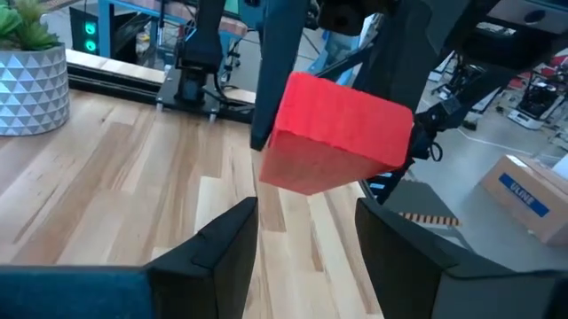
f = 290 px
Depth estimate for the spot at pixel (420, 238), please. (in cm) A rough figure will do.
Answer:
Its depth is about 7 cm.
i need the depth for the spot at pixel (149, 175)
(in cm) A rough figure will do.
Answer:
I'd estimate 44 cm.
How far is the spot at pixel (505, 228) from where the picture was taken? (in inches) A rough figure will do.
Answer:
Estimated at 97 in.
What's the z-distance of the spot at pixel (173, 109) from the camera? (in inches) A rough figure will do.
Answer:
The spot at pixel (173, 109) sits about 24 in away.
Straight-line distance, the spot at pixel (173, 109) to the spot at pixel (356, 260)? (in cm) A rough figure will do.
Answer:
Straight line: 46 cm.
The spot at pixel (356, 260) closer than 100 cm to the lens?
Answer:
Yep.
